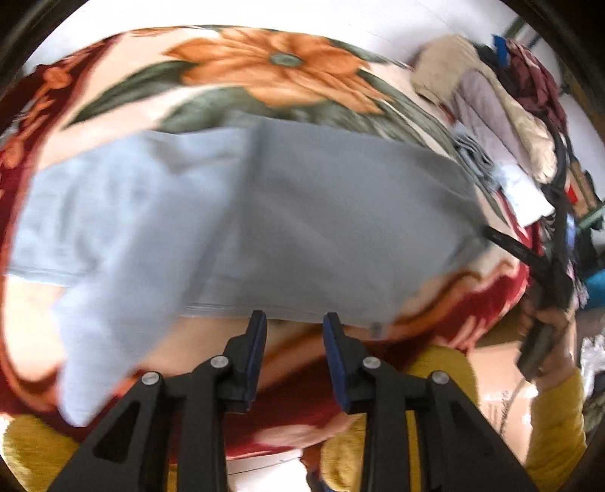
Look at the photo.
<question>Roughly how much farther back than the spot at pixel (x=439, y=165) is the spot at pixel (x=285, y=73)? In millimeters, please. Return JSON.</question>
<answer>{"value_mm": 83}</answer>
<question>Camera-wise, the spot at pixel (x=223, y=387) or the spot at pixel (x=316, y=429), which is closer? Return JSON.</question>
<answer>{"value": "spot at pixel (x=223, y=387)"}</answer>
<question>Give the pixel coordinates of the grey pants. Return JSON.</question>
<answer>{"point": [287, 227]}</answer>
